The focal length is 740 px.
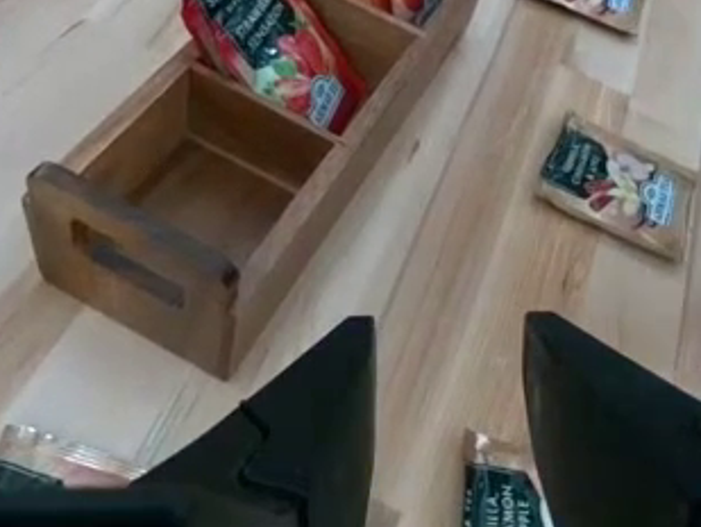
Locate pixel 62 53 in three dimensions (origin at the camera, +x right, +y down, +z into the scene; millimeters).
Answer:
(-129, -95, 332)

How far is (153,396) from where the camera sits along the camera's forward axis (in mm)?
257

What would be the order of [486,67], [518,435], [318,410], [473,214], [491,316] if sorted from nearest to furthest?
[318,410] < [518,435] < [491,316] < [473,214] < [486,67]

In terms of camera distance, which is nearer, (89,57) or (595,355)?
(595,355)

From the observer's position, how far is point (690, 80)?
41.2cm

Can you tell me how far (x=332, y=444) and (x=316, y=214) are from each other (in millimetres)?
199

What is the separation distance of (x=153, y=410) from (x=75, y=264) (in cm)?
5.5

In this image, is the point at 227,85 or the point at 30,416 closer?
the point at 30,416

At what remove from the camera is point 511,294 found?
30.7cm

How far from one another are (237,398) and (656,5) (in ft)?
1.197

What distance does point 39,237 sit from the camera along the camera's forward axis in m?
0.247

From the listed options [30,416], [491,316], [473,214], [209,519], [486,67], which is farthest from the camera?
[486,67]

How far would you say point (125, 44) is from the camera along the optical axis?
34.3cm

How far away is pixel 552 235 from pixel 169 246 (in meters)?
0.182

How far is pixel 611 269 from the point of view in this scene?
0.324 metres

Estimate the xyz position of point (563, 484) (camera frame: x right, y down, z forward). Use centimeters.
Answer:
(2.6, 2.6, 8.8)

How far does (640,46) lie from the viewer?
1.379 feet

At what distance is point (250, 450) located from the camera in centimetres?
6.8

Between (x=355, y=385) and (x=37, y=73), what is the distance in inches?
11.50

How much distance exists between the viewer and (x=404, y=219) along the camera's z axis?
1.044 feet

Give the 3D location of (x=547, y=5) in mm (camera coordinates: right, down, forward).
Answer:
(118, -153, 424)

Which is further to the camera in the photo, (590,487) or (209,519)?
(590,487)

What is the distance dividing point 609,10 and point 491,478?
0.302 meters
